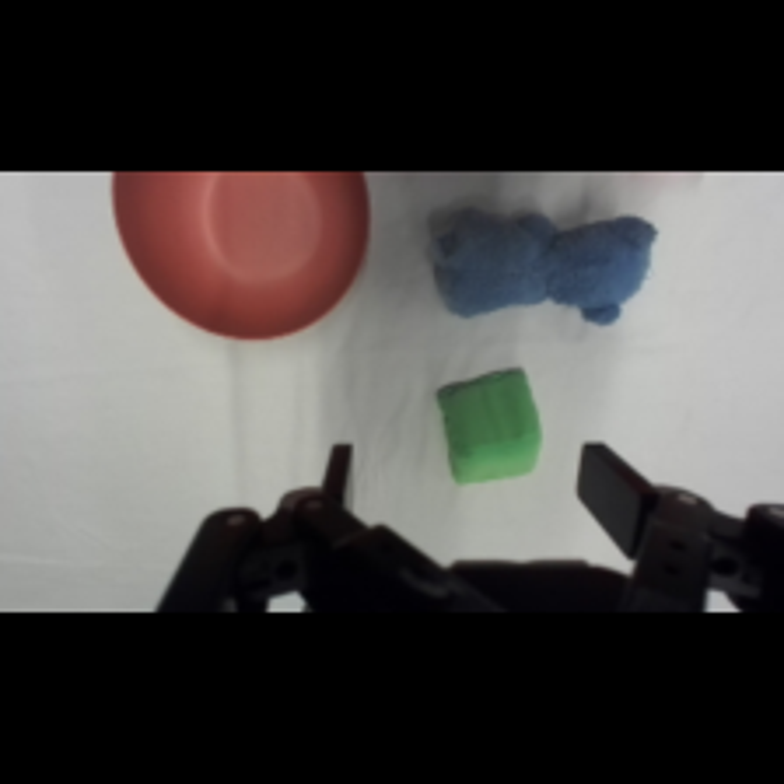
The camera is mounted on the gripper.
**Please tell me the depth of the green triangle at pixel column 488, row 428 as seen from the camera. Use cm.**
Depth: 37.0 centimetres.

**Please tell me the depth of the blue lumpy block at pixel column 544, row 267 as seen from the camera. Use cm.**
Depth: 31.3 centimetres.

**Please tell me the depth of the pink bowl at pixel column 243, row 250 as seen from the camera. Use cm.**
Depth: 35.6 centimetres.

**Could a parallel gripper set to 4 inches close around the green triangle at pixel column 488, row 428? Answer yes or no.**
Yes.

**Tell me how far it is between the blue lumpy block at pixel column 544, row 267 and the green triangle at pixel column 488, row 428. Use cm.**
approx 13.9 centimetres

